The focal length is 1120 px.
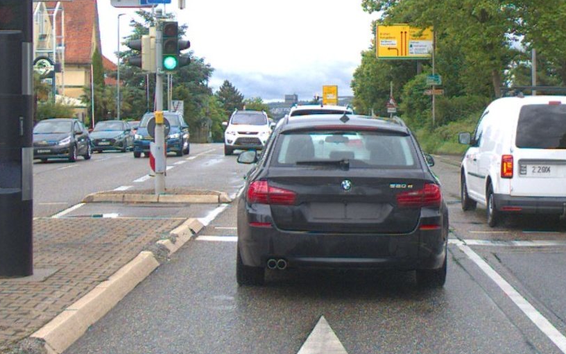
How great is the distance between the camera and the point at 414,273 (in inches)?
380

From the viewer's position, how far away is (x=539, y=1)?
50971mm

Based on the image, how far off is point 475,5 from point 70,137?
21.5m

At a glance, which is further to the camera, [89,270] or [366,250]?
[89,270]

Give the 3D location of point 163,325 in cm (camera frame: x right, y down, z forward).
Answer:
(-84, 100, 811)

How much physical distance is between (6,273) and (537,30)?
45206mm

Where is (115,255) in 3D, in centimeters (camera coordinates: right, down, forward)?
(-163, 73, 1110)

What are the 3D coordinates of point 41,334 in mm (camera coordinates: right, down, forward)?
(-1507, 935, 7205)

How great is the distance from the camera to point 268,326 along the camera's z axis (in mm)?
8363

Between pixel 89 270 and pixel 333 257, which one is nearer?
pixel 333 257

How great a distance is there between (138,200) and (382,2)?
37803 mm

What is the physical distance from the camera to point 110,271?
9.94 m

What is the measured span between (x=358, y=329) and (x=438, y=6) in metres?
49.3

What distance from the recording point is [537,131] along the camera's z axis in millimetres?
14684

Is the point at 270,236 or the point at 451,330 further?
the point at 270,236

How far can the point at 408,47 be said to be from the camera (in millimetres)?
66833

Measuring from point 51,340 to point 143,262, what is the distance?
3447 millimetres

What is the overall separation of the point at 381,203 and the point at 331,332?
131cm

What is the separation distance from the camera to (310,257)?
877 cm

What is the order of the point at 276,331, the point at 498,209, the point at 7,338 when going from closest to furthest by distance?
the point at 7,338 → the point at 276,331 → the point at 498,209

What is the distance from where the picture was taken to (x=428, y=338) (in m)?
7.79

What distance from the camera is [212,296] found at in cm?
941

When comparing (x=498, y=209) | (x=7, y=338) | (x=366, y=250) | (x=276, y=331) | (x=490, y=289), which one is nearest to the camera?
(x=7, y=338)
